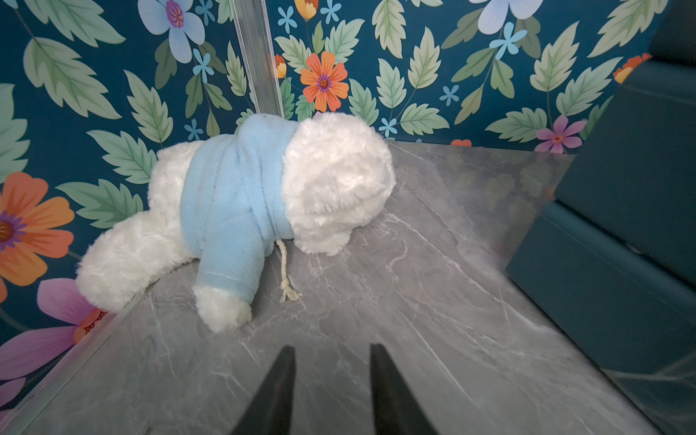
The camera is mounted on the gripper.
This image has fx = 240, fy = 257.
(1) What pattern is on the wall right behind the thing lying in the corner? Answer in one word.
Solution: Floral
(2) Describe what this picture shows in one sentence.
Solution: A fluffy white plush toy dressed in a pale blue top lies on its side on a grey veined surface, with dark blue floral walls behind it, dark teal box-like shapes on the right and two dark gripper tips at the bottom.
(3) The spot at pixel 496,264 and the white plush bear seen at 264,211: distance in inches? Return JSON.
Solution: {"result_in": 8.3}
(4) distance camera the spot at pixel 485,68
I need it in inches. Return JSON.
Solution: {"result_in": 13.6}
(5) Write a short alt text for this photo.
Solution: A white stuffed animal in a light blue hoodie lies on a grey marble-look surface against flowery wallpaper.
